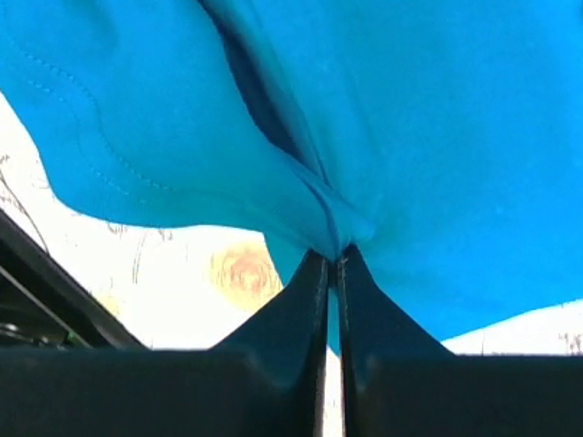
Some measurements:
Question: In the actual world, the surface at 339,264 is how far from the surface at 169,227?
A: 100 mm
B: 369 mm
C: 710 mm
D: 192 mm
Answer: A: 100 mm

Question: the depth at the surface at 117,339?
A: 548 mm
B: 254 mm
C: 117 mm
Answer: B: 254 mm

Question: What's the camera depth reading for the surface at 495,258?
A: 192 mm
B: 102 mm
Answer: A: 192 mm

Question: distance camera the surface at 169,227
A: 139 mm
B: 207 mm
C: 93 mm
Answer: B: 207 mm

Question: What's the z-distance of the surface at 429,279 from the camera?
A: 396 mm
B: 197 mm
Answer: B: 197 mm

Question: Would you say the surface at 521,46 or the surface at 339,264 is farther from the camera?
A: the surface at 339,264
B: the surface at 521,46
Answer: B: the surface at 521,46

Question: Checking: how far is the surface at 495,258 from the surface at 521,46?
A: 75 mm
B: 51 mm
C: 109 mm
Answer: A: 75 mm

Question: What's the camera's distance to the surface at 461,212?
A: 183 mm
B: 51 mm
C: 97 mm
D: 347 mm
Answer: A: 183 mm

